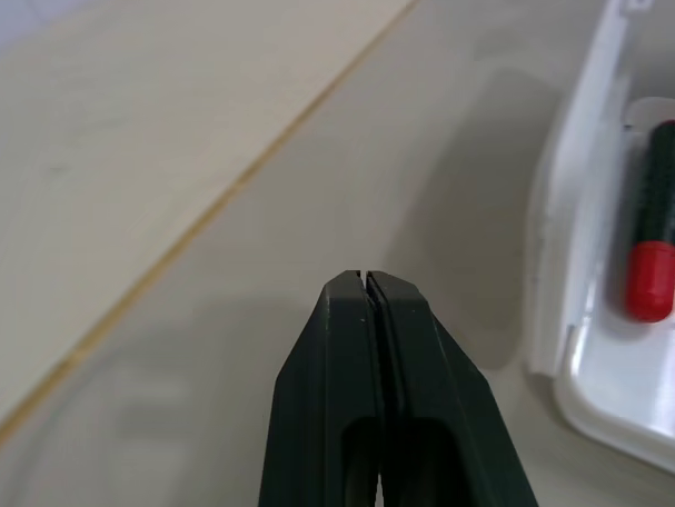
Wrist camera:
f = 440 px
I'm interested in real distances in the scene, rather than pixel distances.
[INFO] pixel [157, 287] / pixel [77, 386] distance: 5.6 cm.
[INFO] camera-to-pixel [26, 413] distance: 18.0 cm.
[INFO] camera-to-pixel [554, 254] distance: 9.1 cm.
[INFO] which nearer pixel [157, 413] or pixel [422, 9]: Pixel [157, 413].
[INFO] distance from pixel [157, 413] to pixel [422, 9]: 36.3 cm.
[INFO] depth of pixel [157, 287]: 21.7 cm.
